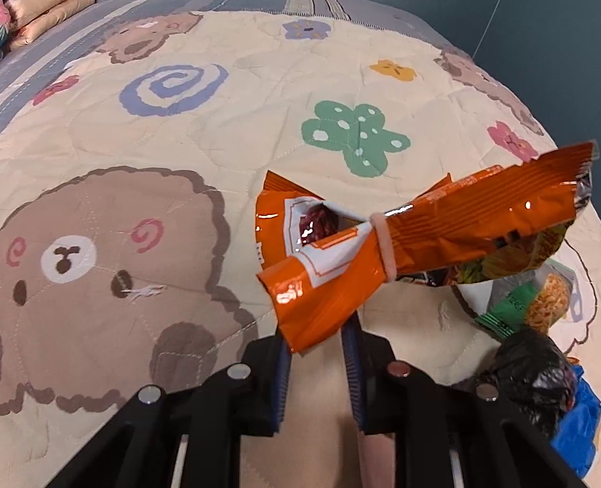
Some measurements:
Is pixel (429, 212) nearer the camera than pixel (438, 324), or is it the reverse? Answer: pixel (429, 212)
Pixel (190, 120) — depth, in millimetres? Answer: 224
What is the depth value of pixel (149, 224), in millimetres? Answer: 170
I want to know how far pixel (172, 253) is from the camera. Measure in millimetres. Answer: 163
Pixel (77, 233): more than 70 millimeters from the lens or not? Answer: yes
